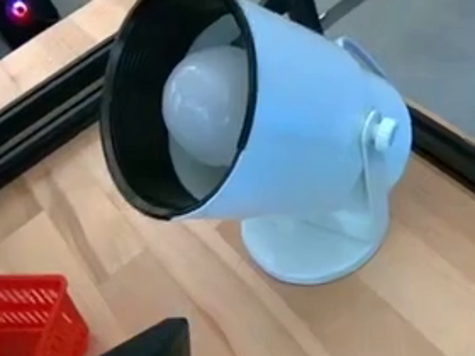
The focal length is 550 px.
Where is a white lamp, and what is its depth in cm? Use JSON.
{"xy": [258, 124], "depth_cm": 22.2}
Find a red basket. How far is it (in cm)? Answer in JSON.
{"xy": [17, 321], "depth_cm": 39.2}
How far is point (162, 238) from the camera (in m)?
0.42
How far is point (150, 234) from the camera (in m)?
0.42
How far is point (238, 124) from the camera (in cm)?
25.7
